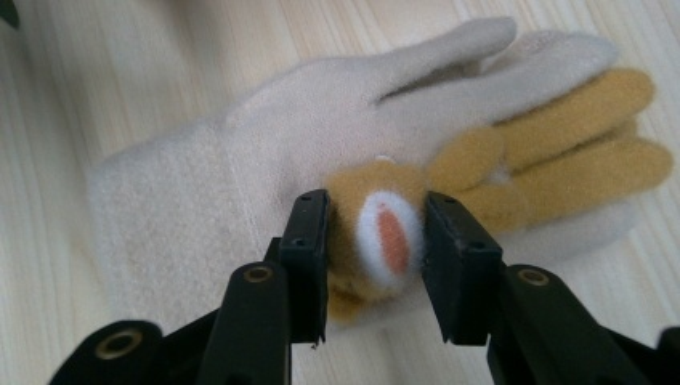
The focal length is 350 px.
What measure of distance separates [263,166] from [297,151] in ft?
0.035

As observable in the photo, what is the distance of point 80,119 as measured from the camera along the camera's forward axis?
158 millimetres

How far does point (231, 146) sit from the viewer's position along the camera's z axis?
0.105 m

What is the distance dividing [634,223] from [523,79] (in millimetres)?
88

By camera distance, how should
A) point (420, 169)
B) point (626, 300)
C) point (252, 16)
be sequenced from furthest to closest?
point (252, 16)
point (626, 300)
point (420, 169)

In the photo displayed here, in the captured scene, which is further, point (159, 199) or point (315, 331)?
point (159, 199)

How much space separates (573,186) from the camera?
0.098 metres

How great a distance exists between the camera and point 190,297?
0.340 feet

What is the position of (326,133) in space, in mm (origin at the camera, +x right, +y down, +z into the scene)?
(-4, -17, 101)

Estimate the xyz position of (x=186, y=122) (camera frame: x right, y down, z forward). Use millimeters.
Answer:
(-68, -31, 155)

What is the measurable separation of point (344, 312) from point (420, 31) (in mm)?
128

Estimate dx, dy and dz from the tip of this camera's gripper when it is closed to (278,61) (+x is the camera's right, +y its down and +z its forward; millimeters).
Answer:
(-37, -66, 45)

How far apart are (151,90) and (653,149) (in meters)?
0.192

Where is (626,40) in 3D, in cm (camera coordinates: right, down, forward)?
(12.7, -6.7, 15.3)

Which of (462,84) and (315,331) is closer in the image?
(315,331)

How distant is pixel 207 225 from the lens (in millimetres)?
102

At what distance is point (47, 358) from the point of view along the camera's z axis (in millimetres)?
143

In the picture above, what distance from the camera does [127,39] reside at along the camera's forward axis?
0.162 metres

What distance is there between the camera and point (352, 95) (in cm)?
10.4

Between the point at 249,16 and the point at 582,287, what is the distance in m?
0.185

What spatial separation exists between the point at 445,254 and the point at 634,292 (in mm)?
117

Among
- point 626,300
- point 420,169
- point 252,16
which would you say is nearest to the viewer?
point 420,169

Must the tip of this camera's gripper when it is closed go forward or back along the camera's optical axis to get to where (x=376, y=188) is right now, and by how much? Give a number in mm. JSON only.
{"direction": "back", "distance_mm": 26}

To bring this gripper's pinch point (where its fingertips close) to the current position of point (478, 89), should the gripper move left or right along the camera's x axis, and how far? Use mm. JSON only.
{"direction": "right", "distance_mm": 32}

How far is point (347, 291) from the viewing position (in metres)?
0.092

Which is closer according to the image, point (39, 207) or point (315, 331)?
point (315, 331)

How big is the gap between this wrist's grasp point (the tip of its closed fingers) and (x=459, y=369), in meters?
0.078
